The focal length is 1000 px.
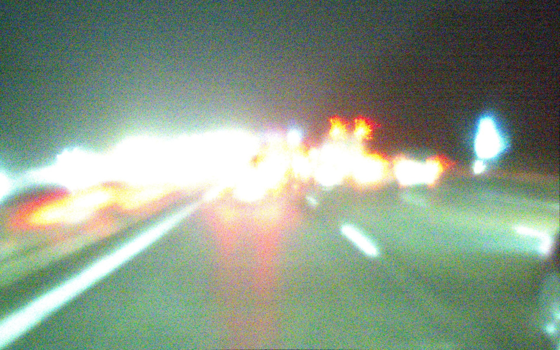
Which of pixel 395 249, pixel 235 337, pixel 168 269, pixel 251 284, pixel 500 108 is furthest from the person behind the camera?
pixel 500 108

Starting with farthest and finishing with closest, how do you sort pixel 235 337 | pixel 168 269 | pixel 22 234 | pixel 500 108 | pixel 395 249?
pixel 500 108 → pixel 395 249 → pixel 168 269 → pixel 22 234 → pixel 235 337

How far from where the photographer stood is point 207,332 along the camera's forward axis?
8.75 meters

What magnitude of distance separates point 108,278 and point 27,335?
418 centimetres

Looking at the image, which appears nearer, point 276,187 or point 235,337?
point 235,337

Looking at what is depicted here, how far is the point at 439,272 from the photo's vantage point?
1340cm

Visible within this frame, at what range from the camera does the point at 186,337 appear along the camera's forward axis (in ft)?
28.0

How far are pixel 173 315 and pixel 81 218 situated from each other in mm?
20128

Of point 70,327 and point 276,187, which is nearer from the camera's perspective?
point 70,327

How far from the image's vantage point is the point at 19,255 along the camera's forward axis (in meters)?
12.5

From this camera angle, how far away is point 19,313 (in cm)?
943

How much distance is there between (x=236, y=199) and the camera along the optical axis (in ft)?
97.2

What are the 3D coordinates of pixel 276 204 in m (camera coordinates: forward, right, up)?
(29.55, -0.04, -0.97)

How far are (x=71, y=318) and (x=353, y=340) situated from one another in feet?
9.33

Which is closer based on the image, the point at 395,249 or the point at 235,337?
the point at 235,337

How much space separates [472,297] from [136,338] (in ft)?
13.8

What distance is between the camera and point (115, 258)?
14937 millimetres

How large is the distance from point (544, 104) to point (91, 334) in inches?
2336

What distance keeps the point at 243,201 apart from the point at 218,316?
65.5 ft

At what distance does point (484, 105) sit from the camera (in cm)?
6537

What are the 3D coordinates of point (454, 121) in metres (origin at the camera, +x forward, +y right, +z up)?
(65.81, 11.60, 3.27)

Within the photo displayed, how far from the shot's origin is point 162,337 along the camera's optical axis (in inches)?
338

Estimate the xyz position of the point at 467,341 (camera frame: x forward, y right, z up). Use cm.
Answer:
(850, 161, -144)
